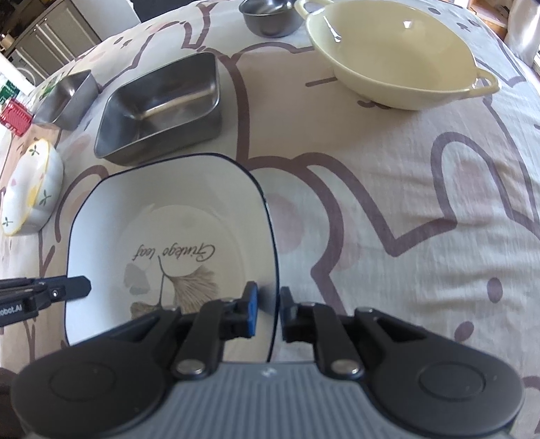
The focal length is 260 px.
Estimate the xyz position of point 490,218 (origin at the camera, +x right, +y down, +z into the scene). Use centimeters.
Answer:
(19.1, -0.4, 16.7)

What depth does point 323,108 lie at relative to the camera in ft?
0.749

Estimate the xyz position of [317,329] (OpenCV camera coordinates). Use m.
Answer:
(0.015, 0.034, 0.074)

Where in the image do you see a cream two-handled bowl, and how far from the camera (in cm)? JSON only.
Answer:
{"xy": [398, 53], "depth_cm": 22.9}

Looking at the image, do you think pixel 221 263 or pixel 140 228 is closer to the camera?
pixel 221 263

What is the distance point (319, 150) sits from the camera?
8.42 inches

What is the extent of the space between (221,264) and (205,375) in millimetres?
123

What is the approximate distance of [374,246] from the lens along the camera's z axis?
0.181 metres

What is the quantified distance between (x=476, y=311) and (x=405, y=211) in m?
0.102

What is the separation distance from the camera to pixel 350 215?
0.629ft

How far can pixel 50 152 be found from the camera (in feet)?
0.778

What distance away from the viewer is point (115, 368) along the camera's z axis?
4.8 cm

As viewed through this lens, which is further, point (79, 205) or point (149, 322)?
point (79, 205)

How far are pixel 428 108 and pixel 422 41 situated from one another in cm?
10.4

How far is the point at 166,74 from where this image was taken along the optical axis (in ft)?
0.777

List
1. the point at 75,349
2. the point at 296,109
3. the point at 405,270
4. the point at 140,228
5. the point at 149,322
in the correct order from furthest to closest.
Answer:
1. the point at 296,109
2. the point at 140,228
3. the point at 405,270
4. the point at 149,322
5. the point at 75,349

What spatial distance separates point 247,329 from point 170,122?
24.6 cm

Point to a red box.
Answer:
[14,116]

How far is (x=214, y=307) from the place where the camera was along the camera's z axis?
0.089 metres
